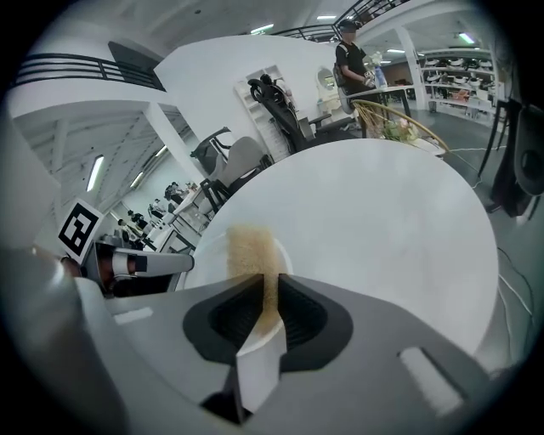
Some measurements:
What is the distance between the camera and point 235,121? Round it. 251 cm
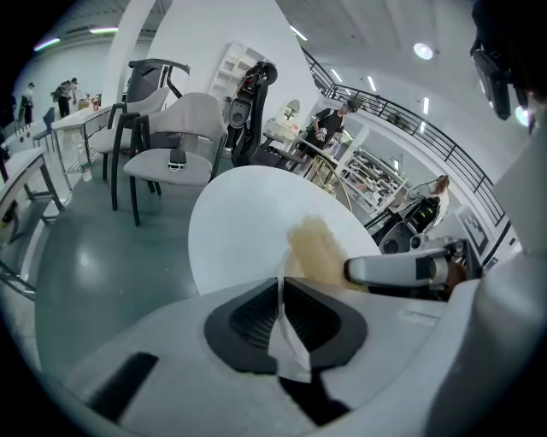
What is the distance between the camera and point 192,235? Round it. 14 cm
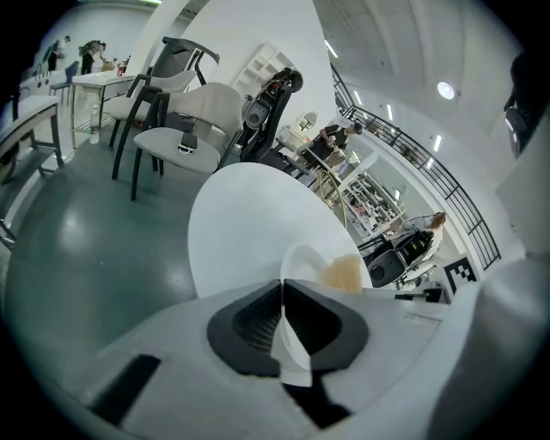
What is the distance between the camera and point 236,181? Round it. 23 cm
